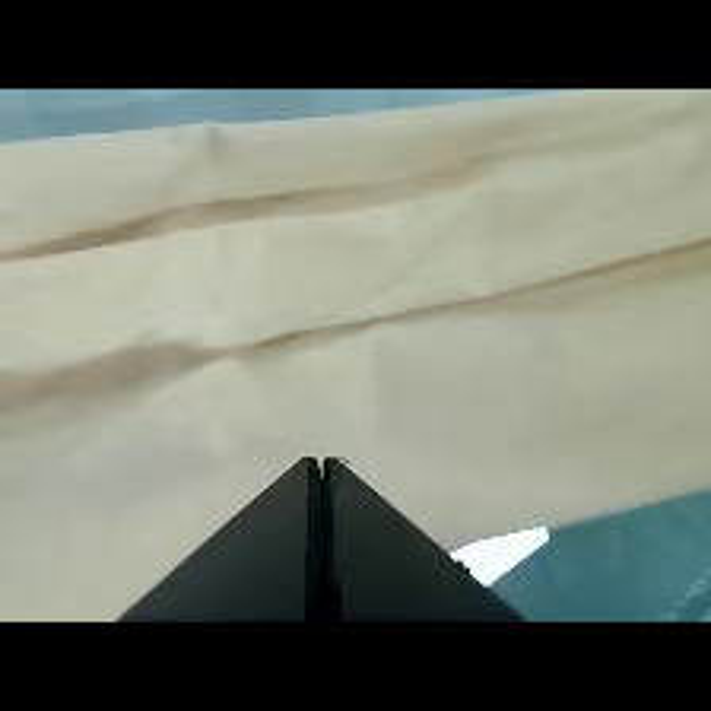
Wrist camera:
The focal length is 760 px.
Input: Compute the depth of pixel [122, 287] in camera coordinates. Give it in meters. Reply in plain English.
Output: The camera is separated from pixel [122, 287] by 0.280 m.
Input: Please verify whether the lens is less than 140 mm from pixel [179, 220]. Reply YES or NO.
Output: NO.
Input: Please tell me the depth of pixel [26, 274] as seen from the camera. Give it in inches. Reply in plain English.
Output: Pixel [26, 274] appears at a camera distance of 10.3 in.
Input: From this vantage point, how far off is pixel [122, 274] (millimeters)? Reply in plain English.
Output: Pixel [122, 274] is at a depth of 281 mm.
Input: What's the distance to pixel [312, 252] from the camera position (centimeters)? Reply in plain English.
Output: In camera coordinates, pixel [312, 252] has a depth of 33.0 cm.
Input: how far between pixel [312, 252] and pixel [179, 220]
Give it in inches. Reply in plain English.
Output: The straight-line distance between pixel [312, 252] and pixel [179, 220] is 2.4 in.
